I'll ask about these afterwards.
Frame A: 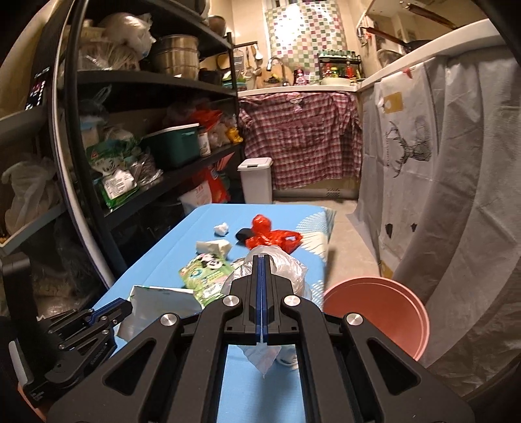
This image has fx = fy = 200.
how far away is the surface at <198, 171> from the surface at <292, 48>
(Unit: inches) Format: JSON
{"value_in": 62.8}

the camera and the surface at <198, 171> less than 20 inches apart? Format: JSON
{"value": false}

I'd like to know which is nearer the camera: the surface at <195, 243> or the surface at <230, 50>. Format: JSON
{"value": "surface at <195, 243>"}

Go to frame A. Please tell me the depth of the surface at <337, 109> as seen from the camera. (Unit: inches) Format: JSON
{"value_in": 42.2}

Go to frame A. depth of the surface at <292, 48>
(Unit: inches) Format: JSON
{"value_in": 54.9}

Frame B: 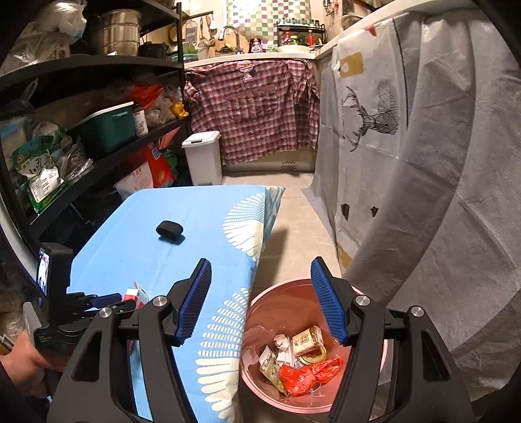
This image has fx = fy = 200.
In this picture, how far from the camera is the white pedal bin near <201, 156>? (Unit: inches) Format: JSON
{"value_in": 42.0}

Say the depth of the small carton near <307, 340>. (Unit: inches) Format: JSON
{"value_in": 15.1}

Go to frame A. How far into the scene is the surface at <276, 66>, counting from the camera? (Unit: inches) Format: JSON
{"value_in": 53.6}

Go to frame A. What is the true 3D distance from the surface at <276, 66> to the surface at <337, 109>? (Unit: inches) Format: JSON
{"value_in": 29.4}

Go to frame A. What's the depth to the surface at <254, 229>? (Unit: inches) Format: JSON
{"value_in": 16.0}

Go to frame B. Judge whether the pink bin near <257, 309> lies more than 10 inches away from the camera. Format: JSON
{"value": true}

